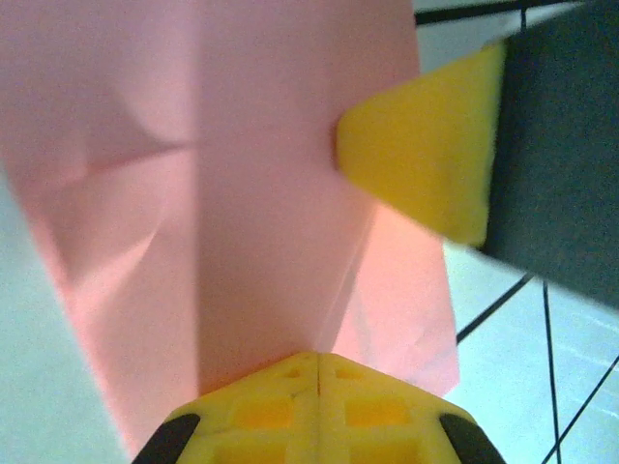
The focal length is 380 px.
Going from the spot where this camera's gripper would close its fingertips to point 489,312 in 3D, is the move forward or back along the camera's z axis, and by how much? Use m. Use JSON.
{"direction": "forward", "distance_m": 0.046}

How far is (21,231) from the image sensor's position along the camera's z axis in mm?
59

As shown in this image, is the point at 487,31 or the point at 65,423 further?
the point at 487,31

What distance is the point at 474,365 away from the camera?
138 mm

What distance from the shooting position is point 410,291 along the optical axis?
0.113 metres

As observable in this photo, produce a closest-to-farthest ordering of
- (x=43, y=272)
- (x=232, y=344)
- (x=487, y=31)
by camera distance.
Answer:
(x=43, y=272) → (x=232, y=344) → (x=487, y=31)

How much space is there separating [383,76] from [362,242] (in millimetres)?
43

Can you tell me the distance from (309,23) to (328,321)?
70 millimetres

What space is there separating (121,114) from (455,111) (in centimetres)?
5.6

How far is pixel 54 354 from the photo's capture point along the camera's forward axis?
2.50 inches

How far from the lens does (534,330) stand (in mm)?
162

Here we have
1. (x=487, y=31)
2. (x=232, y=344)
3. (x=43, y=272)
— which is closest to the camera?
(x=43, y=272)

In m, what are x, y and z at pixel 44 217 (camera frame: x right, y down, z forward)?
(-0.042, -0.003, 0.060)

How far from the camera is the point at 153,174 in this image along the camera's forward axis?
0.069 meters

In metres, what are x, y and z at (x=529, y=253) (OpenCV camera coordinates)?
(0.037, 0.003, 0.063)

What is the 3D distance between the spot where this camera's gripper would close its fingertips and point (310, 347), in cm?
0.6

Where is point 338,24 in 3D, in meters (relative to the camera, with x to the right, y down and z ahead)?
(0.007, -0.049, 0.088)

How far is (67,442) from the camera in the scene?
6.6cm

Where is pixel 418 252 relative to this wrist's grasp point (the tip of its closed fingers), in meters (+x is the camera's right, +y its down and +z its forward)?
(0.031, -0.029, 0.019)

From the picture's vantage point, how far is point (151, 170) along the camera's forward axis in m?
0.069

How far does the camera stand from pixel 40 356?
2.45 inches

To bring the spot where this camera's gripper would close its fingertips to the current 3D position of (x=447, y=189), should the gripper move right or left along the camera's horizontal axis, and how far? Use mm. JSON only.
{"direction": "right", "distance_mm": 23}

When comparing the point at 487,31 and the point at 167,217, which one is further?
the point at 487,31

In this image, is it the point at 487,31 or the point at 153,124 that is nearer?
the point at 153,124

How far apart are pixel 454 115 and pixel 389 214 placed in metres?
0.044

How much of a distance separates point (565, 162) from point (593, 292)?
2.2cm
